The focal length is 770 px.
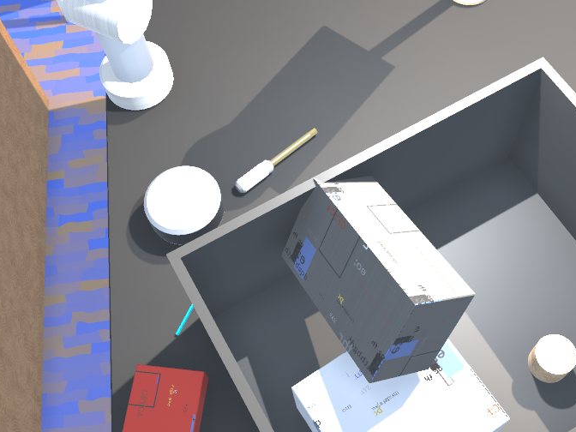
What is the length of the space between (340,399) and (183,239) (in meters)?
0.264

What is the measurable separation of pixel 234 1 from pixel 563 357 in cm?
59.9

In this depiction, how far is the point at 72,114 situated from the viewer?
189.8cm

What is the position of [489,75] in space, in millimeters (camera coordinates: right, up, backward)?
(245, 170, -927)

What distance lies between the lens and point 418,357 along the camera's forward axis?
65.0 cm

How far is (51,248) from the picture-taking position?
68.60 inches

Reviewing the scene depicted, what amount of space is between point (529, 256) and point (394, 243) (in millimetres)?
242

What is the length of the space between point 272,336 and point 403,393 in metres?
0.173

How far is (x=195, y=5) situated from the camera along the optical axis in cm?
100.7

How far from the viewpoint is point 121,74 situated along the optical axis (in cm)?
90.3

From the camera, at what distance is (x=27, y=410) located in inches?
59.39

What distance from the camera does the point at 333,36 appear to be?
0.969m

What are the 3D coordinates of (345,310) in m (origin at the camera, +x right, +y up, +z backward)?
(0.050, -0.081, -0.660)

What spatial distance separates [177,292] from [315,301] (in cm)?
20.0

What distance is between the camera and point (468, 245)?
32.67 inches

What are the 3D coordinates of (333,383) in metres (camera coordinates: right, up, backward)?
(0.041, -0.150, -0.687)

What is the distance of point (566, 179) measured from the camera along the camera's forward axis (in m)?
0.781

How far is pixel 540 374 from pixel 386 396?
17.5 centimetres
